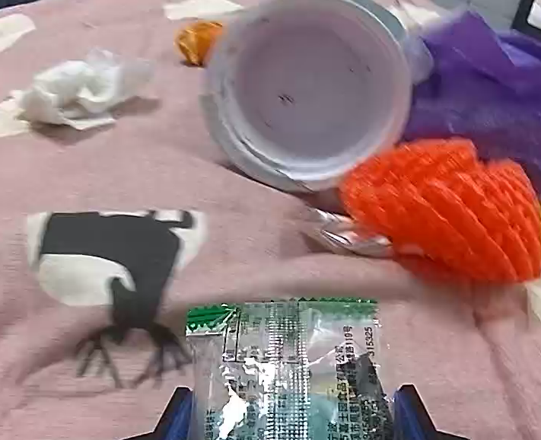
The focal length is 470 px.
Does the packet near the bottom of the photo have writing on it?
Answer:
Yes, the packet has printed characters on it.
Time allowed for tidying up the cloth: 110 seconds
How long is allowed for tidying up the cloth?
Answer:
110 seconds
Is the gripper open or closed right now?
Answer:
The gripper is open, with its two blue-tipped fingers apart.
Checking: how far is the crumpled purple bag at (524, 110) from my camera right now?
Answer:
Looks like 21.0 cm.
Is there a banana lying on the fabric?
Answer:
No, there is no banana in view.
